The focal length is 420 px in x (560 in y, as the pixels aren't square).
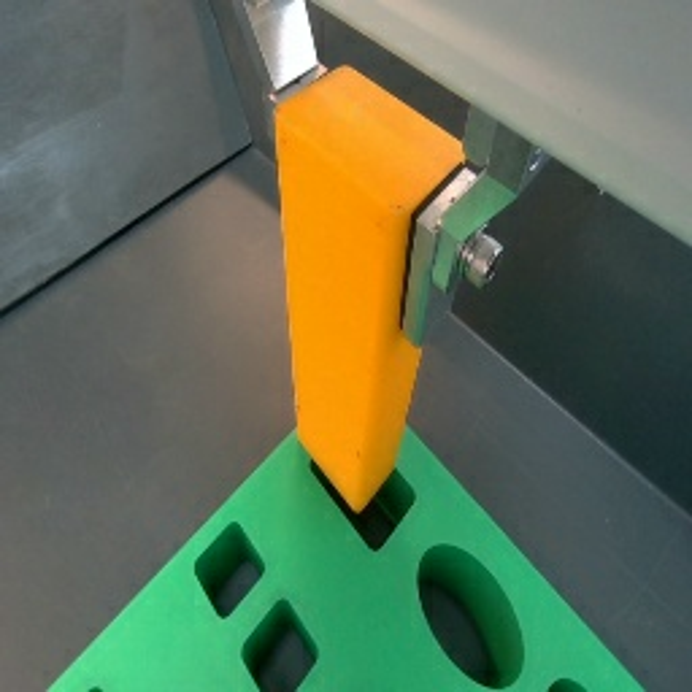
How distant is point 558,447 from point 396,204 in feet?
0.834

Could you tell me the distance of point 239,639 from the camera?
0.628 feet

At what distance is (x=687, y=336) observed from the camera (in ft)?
0.812

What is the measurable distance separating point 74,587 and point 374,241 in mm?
246

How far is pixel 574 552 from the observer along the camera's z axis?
0.264m

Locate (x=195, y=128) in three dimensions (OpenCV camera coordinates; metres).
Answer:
(-0.143, -0.164, 0.421)

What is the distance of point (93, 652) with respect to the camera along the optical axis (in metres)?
0.187

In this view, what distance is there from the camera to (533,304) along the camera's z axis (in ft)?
0.998

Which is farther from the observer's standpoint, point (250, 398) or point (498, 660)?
point (250, 398)

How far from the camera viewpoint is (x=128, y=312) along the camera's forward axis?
1.122 feet

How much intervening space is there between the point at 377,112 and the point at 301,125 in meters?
0.022

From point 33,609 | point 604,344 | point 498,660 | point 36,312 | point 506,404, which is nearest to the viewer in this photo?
point 498,660

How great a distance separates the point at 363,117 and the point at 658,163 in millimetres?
76

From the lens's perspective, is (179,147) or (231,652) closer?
(231,652)

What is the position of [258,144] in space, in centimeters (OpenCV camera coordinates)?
(-8.5, -16.1, 44.8)

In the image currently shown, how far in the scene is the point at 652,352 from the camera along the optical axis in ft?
0.861

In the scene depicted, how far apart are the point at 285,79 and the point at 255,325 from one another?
8.91 inches

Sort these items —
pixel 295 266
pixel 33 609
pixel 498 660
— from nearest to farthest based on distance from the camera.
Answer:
pixel 295 266
pixel 498 660
pixel 33 609

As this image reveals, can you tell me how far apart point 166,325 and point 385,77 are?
0.223 metres

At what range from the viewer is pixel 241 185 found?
423 mm

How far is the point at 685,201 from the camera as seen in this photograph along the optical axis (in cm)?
6.0

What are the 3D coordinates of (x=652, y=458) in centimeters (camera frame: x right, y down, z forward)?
(21.2, 5.7, 28.2)

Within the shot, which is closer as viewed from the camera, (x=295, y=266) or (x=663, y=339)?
(x=295, y=266)
